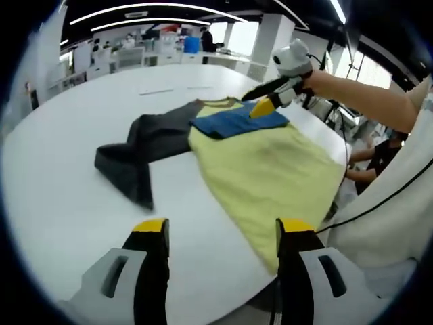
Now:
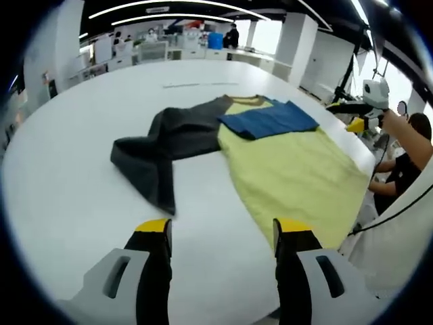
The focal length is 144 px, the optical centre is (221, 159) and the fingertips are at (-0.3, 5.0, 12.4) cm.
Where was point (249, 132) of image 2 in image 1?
[218, 132]
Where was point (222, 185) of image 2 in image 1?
[195, 183]
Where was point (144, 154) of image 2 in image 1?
[124, 158]
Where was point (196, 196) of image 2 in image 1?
[171, 192]
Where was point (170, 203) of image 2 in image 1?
[148, 200]
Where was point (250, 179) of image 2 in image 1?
[221, 175]
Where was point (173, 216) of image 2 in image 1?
[152, 210]
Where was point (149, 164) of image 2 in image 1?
[129, 167]
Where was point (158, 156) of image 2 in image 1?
[136, 160]
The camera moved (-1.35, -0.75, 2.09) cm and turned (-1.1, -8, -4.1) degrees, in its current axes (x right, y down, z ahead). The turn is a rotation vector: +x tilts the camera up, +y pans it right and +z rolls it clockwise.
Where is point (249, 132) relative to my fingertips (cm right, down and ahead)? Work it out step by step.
Same point in image 1: (218, 132)
Lens distortion: small
With the camera's turn undone = (218, 132) rotated by (1.1, 8, 4.1) degrees = (240, 129)
Disparity in x = 240 - 249 = -9 px, too small to triangulate
Depth ≈ 25.9 cm
Right of the camera ≈ 5.2 cm
Down from the camera ≈ -5.0 cm
Offset = (right, down, depth) - fingertips = (5.2, -5.0, 25.9) - (-0.3, 5.0, 12.4) = (5.5, -10.0, 13.5) cm
If I closed now, would that point be between the fingertips? no
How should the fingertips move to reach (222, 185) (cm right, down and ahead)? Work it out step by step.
Same point in image 1: (195, 183)
Lens distortion: small
With the camera's turn undone = (195, 183) rotated by (1.1, 8, 4.1) degrees = (214, 179)
Disparity in x = 214 - 222 = -8 px, too small to triangulate
Depth ≈ 19.3 cm
Right of the camera ≈ 0.0 cm
Down from the camera ≈ 3.6 cm
Offset = (right, down, depth) - fingertips = (0.0, 3.6, 19.3) - (-0.3, 5.0, 12.4) = (0.3, -1.4, 6.9) cm
If I closed now, would that point be between the fingertips? no
